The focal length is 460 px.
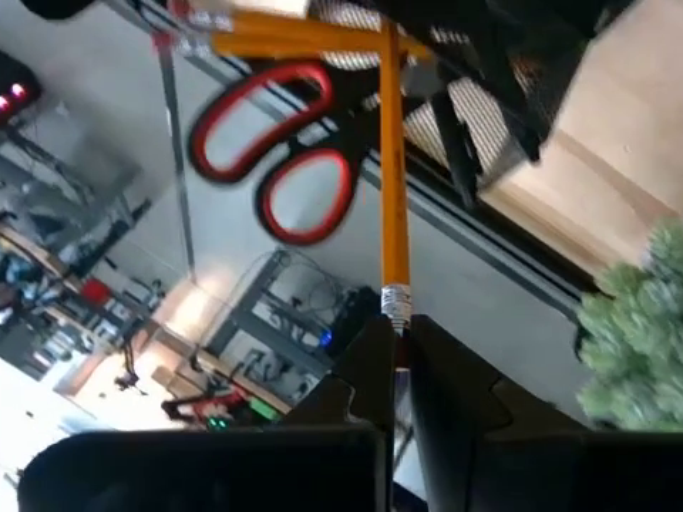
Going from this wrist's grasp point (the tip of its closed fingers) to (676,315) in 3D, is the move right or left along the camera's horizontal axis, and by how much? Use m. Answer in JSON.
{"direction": "right", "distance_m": 0.138}

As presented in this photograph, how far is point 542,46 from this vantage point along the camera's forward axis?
0.655ft

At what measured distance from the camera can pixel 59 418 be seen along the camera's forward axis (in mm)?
3557

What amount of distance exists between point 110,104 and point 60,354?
1852mm

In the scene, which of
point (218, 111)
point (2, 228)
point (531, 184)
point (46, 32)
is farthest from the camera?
point (2, 228)

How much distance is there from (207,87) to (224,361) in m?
1.922

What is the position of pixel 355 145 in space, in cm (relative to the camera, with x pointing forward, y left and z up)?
(18.6, -0.6, 4.4)

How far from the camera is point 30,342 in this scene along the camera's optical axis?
131.83 inches

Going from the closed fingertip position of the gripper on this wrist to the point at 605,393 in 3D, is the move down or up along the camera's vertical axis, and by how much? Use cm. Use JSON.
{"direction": "down", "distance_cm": 5.2}

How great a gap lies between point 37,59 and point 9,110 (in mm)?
476

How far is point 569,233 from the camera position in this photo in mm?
320

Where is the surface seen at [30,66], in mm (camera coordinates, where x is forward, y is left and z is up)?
(2895, 1880, 1152)

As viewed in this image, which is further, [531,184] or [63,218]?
[63,218]

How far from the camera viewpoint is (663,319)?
203 mm

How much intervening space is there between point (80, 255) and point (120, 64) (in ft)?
5.059

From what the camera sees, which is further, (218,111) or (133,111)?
(133,111)

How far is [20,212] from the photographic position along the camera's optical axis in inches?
125.86

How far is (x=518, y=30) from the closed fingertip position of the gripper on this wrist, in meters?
0.161

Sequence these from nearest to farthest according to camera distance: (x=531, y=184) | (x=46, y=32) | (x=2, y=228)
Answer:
1. (x=531, y=184)
2. (x=46, y=32)
3. (x=2, y=228)

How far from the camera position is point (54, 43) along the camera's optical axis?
2.480m

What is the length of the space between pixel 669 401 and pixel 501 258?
18.5cm

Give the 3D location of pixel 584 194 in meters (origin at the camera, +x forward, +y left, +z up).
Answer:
(0.283, -0.154, 0.039)

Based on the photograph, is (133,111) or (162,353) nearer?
(133,111)

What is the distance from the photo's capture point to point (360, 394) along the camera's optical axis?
0.067 m

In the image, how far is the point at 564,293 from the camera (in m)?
0.368

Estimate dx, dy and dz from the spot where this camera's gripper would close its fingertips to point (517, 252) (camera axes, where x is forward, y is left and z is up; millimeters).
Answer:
(250, -123, 23)

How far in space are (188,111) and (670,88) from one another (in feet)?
7.781
